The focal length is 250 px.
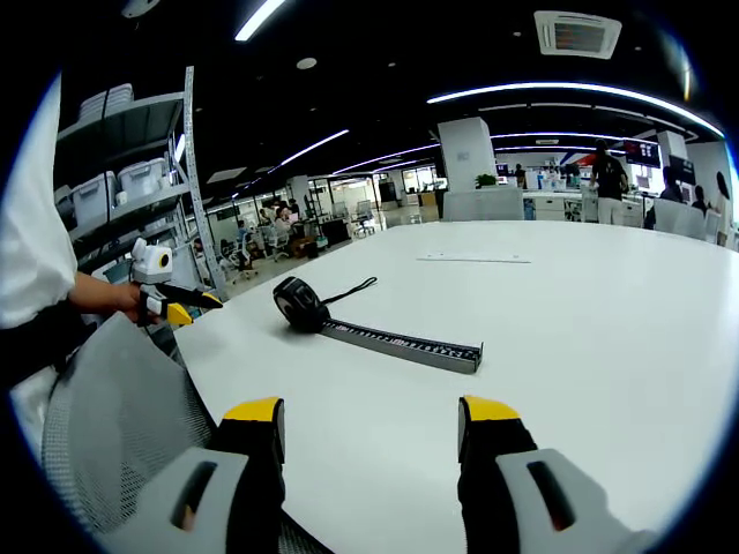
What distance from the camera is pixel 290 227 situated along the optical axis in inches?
187.83

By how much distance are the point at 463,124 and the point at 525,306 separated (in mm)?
5527

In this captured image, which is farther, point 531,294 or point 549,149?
point 549,149

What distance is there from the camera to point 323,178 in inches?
206.11

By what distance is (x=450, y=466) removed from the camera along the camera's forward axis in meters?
0.138

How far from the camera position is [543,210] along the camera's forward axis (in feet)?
8.251

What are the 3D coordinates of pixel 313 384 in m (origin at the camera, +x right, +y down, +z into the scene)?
(-0.070, 0.117, 0.261)

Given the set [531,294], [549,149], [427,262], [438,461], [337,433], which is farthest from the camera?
[549,149]

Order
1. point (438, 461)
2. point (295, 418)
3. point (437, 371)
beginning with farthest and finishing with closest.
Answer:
point (437, 371), point (295, 418), point (438, 461)

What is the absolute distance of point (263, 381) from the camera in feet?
0.908

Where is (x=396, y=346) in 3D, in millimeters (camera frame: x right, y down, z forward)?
(27, 75, 286)

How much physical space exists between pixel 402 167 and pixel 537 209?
3.477 metres

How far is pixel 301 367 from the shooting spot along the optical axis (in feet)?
0.972

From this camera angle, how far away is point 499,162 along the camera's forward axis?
5272mm

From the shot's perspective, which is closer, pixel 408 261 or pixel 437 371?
pixel 437 371

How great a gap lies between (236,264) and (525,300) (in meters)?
4.703

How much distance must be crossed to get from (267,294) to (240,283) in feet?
12.293

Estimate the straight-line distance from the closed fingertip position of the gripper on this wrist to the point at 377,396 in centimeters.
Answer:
11.6

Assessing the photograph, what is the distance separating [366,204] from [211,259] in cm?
454.6

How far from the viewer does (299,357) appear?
12.66 inches

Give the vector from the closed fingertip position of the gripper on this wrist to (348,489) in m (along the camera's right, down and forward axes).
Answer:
(-0.023, 0.092, 0.008)

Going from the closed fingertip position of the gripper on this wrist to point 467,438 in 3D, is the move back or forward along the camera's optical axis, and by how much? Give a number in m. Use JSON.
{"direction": "back", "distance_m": 0.054}

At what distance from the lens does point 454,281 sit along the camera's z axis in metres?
0.464

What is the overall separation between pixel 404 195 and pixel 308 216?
2.234 metres

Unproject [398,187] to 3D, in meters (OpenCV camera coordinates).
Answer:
(0.582, -2.259, 5.355)

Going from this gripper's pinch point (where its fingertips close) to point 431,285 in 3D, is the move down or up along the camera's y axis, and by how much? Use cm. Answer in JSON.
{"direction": "up", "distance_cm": 6.0}

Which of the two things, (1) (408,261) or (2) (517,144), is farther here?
(2) (517,144)
